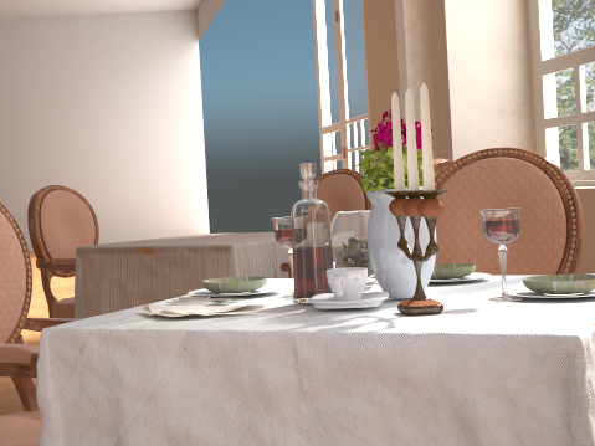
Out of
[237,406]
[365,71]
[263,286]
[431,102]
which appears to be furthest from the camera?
[365,71]

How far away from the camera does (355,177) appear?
5.01 m

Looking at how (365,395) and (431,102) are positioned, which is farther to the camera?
(431,102)

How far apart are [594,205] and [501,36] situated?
1.11 m

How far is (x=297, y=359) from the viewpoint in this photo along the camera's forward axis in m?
1.45

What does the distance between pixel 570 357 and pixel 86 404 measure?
2.26ft

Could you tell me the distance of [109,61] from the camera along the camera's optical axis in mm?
18741

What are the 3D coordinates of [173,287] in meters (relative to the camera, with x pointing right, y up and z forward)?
(-0.44, -0.23, 3.92)

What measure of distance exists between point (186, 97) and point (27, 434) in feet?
56.5

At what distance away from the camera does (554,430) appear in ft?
4.38

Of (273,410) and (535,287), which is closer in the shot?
(273,410)

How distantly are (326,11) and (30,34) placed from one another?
11157mm

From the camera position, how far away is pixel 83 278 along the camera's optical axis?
165 inches

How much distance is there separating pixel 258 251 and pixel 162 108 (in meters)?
15.3

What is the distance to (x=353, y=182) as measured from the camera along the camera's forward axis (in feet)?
16.4

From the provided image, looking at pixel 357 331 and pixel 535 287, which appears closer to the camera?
pixel 357 331

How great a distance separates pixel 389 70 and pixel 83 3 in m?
13.5

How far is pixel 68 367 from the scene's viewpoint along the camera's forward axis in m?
1.61

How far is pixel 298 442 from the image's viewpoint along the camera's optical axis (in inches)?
57.5

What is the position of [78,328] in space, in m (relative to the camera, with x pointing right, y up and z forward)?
(-0.32, -0.16, 1.60)

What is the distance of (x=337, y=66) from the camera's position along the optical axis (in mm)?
8225

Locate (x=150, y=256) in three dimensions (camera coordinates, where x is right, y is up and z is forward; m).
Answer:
(-0.54, -0.12, 3.99)

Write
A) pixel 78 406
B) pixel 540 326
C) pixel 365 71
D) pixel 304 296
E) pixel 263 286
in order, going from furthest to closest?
pixel 365 71 > pixel 263 286 > pixel 304 296 > pixel 78 406 > pixel 540 326
